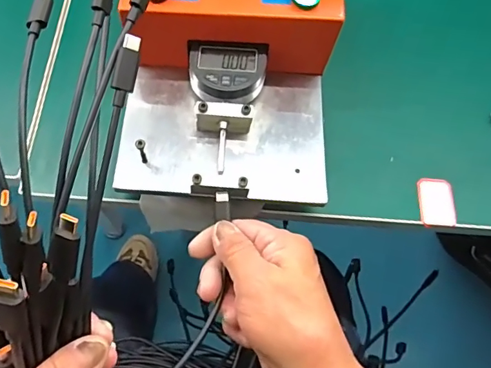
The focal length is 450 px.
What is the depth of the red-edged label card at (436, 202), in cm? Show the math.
Endpoints: (436, 179), (436, 226)
Physical size: about 3.5 cm
Size in the image = 226 - 179 = 47 px
Depth = focal length * physical size / size in the image = 450 * 3.5 / 47 = 33.5 cm
